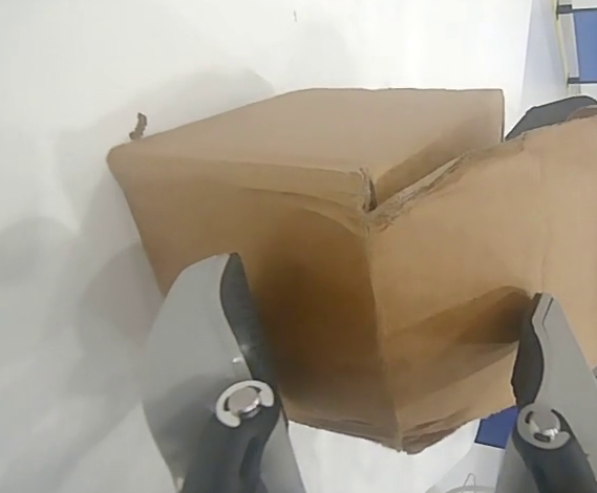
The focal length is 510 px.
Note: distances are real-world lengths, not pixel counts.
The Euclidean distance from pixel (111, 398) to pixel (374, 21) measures 8.6 inches.
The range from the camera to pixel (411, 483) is 14.6 inches.
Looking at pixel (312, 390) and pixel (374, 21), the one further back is pixel (374, 21).
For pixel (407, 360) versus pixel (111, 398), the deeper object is pixel (111, 398).
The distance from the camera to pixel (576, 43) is 173.7 inches.
